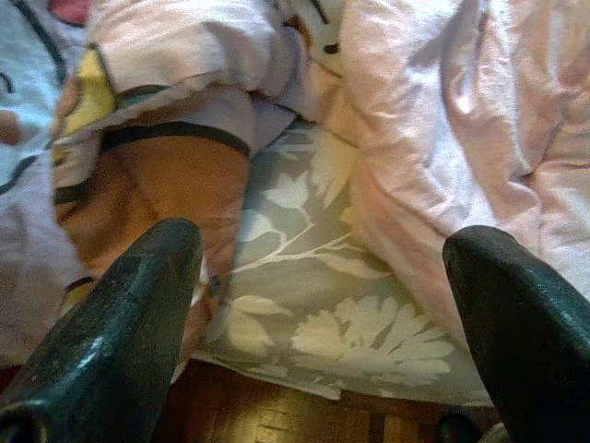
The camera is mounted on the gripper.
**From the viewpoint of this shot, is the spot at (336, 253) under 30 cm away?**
Yes

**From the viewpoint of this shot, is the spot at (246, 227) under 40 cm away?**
Yes

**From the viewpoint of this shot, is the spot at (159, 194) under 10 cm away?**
No

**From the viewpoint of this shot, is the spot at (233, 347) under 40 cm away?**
Yes

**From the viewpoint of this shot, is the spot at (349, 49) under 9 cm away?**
No

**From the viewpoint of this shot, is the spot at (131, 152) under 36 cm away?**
Yes

